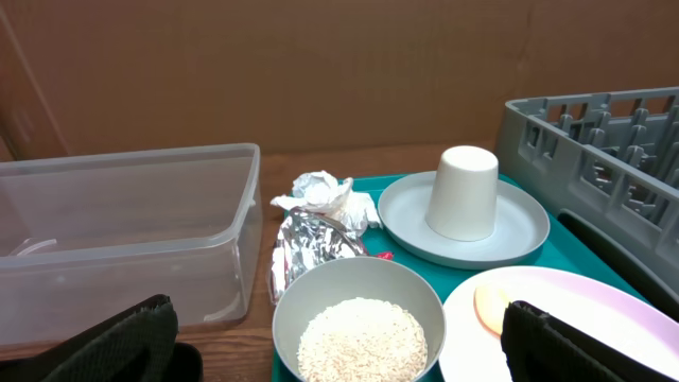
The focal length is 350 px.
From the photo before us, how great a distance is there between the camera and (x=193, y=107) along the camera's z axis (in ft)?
1.920

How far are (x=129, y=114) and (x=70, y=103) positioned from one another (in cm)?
9.8

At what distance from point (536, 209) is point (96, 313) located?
44.9cm

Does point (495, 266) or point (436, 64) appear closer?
point (495, 266)

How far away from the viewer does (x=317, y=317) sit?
0.934 feet

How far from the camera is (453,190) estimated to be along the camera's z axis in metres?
0.358

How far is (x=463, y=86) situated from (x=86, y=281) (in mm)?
572

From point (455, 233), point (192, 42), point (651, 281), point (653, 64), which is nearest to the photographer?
point (651, 281)

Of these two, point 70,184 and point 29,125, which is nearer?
point 70,184

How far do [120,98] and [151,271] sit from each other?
0.449 m

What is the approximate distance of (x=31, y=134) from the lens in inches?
23.72

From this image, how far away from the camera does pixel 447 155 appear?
364mm

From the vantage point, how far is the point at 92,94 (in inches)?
22.51

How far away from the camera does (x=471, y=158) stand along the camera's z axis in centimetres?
35.7

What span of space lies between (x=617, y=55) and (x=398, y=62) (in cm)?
37.3

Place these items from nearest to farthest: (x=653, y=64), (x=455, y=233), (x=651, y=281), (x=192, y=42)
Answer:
(x=651, y=281) < (x=455, y=233) < (x=192, y=42) < (x=653, y=64)

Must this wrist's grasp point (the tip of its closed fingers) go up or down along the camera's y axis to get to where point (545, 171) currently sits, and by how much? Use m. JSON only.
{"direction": "up", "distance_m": 0.058}

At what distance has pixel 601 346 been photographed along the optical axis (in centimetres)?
6.7

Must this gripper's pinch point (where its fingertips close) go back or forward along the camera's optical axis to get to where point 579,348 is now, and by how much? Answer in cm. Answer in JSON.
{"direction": "back", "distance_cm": 2.8}

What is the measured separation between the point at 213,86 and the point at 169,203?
0.244 metres

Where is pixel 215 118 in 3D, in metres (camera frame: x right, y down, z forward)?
(-0.217, -0.128, 0.594)

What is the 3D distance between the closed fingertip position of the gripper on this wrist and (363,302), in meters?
0.210

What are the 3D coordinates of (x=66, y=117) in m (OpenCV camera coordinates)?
(-0.475, -0.129, 0.589)

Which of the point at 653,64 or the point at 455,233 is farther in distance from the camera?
the point at 653,64

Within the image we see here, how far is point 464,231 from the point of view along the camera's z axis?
0.375 metres

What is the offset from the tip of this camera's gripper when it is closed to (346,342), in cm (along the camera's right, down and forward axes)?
(0.5, 8.1, 16.9)

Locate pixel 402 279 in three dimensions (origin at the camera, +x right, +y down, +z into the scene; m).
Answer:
(0.050, 0.071, 0.280)
